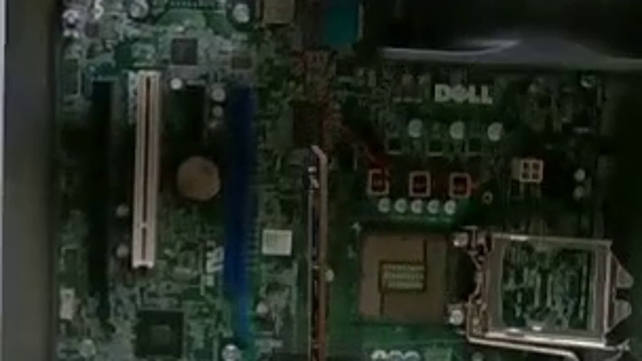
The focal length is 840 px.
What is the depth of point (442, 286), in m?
0.380
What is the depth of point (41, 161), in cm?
35.9
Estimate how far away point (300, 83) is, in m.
0.375
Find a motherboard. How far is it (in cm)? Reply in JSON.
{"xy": [284, 186], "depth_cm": 37.9}
